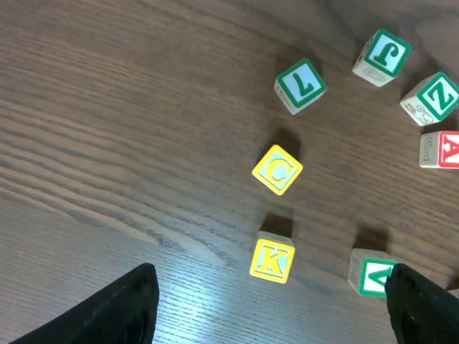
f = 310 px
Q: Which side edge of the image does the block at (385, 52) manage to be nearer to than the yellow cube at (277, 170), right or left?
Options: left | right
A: right
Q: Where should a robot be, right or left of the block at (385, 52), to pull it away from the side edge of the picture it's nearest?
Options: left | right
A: left
